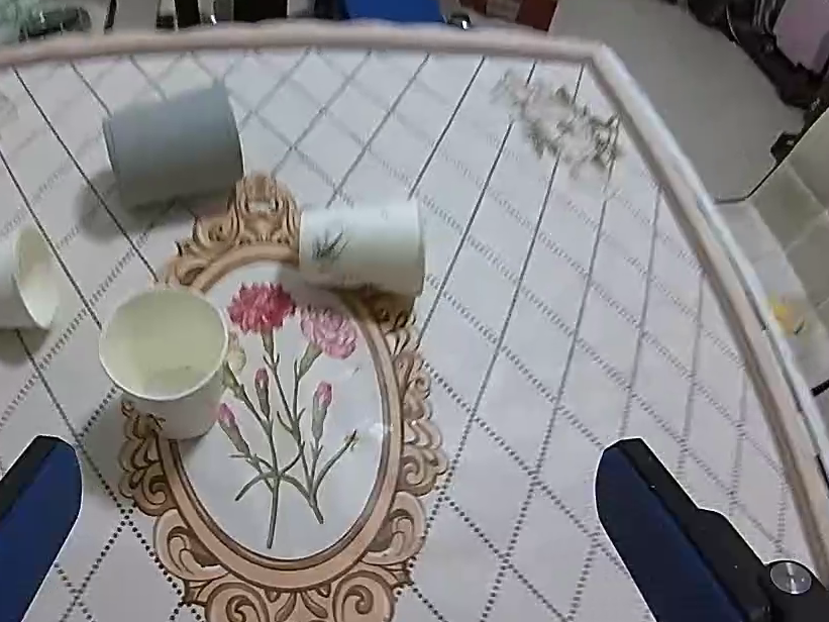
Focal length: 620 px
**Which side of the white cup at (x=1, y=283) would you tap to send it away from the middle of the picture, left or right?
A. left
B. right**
B

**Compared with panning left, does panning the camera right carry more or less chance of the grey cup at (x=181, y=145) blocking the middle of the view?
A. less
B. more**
A

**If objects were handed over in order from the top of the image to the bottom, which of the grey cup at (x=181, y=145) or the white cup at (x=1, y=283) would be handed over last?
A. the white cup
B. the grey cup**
A

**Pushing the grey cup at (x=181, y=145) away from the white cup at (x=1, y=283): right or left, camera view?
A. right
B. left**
A

